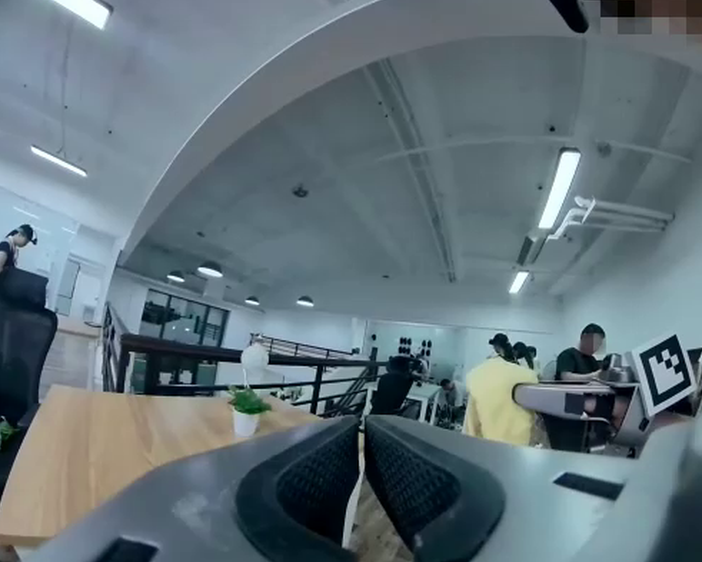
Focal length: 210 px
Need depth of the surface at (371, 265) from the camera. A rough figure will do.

Looks like 588 cm.

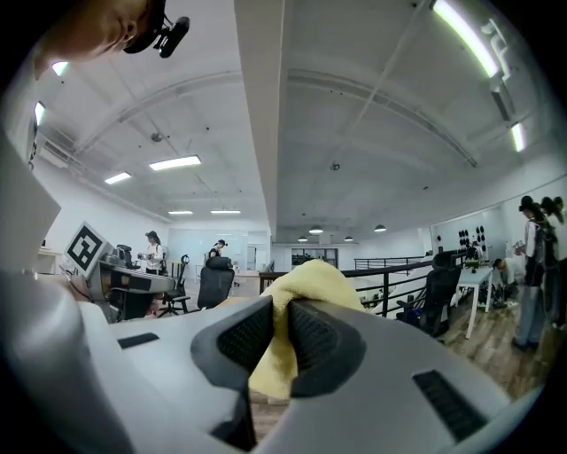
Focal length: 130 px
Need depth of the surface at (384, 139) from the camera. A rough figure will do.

Looks like 219 cm.

